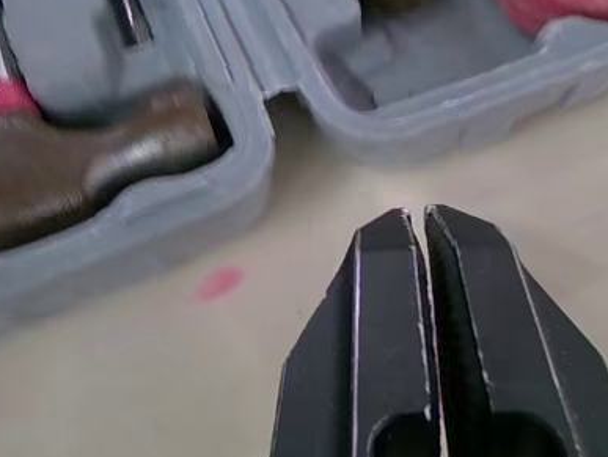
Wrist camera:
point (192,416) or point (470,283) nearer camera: point (470,283)
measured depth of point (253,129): 116 millimeters
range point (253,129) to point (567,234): 68 millimeters
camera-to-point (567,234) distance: 124 millimeters
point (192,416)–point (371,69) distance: 78 millimeters
